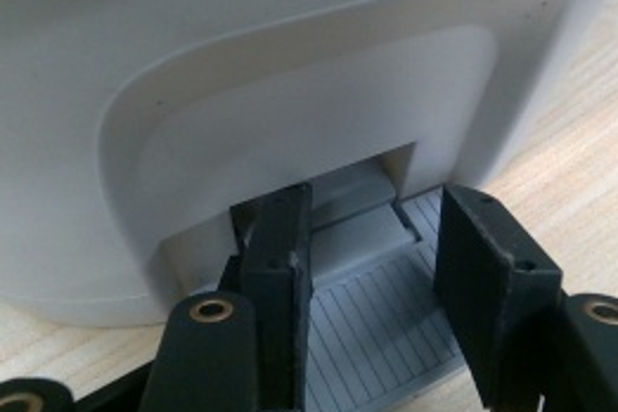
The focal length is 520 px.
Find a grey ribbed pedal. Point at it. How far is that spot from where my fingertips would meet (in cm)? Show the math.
Where the fingertips would meet: pixel (375, 228), depth ≈ 11.4 cm
Grey ribbed pedal: pixel (384, 353), depth ≈ 9.2 cm
Ahead = object depth - fingertip depth = 9.2 - 11.4 = -2.2 cm
Right of the fingertips ≈ 0.0 cm
Down from the fingertips ≈ 2.1 cm
Total distance = √(ahead² + right² + down²) = √((-2.2)² + 0.0² + 2.1²) = 3.0 cm
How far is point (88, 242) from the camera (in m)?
0.08
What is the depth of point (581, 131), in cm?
15.6
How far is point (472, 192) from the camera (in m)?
0.09
